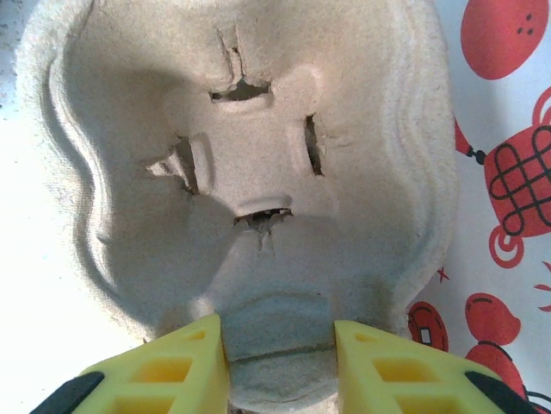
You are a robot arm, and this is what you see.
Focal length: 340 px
Operator: Distance from camera: which is greater, the red-printed white bag seen at (x=508, y=172) or pixel (x=324, y=389)?
Robot: red-printed white bag seen at (x=508, y=172)
Operator: Camera-to-top brown moulded-pulp cup tray seen at (x=258, y=129) range in metres?
Robot: 0.119
Operator: depth from camera for pixel (x=467, y=135)
Answer in metres.
Robot: 0.134
Operator: Camera-to-pixel (x=229, y=16) range in metres?
Robot: 0.085
Operator: Does pixel (x=313, y=70) lie farther from the camera than pixel (x=59, y=221)? (Y/N)
Robot: Y
Operator: am i right that pixel (x=230, y=246) is further from camera than pixel (x=60, y=223)
(Y/N)
Robot: Y
